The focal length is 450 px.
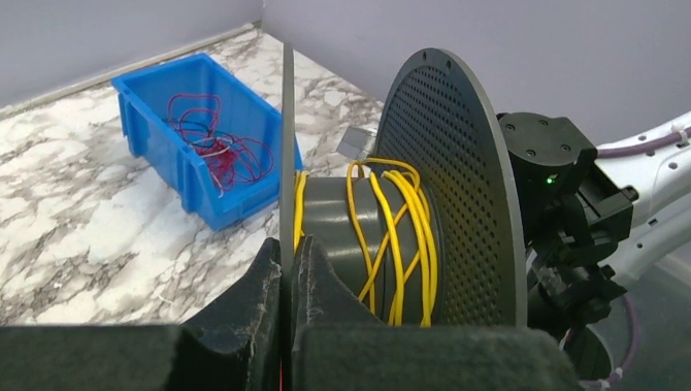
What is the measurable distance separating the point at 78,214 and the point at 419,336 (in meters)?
0.622

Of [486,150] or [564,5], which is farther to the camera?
[564,5]

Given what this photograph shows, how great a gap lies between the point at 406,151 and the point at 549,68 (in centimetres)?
63.6

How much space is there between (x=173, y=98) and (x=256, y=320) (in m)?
0.654

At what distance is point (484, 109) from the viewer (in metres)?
0.145

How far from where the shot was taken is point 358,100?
879 mm

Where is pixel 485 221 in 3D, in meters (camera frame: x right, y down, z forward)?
(0.043, 0.008, 0.141)

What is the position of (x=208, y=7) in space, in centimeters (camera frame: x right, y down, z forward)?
(-27.7, -38.0, 88.1)

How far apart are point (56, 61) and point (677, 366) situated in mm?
1008

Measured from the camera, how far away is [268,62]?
901mm

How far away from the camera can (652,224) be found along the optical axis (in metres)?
0.457

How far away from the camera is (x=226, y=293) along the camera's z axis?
3.68 inches

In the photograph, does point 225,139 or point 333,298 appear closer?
point 333,298

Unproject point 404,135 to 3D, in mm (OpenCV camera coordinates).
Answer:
(26, -27, 202)

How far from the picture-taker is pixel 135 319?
0.478 meters

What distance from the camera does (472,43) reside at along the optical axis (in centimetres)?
78.1

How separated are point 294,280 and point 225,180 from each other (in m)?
0.566

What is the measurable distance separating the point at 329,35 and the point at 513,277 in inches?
35.38

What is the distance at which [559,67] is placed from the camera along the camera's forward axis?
723mm

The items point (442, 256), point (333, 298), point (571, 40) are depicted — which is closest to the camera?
point (333, 298)

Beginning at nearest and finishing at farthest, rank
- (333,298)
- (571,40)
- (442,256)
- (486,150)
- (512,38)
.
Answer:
(333,298), (486,150), (442,256), (571,40), (512,38)

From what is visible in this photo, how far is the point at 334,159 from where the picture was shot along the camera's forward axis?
74.2cm

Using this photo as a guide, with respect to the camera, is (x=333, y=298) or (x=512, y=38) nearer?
(x=333, y=298)
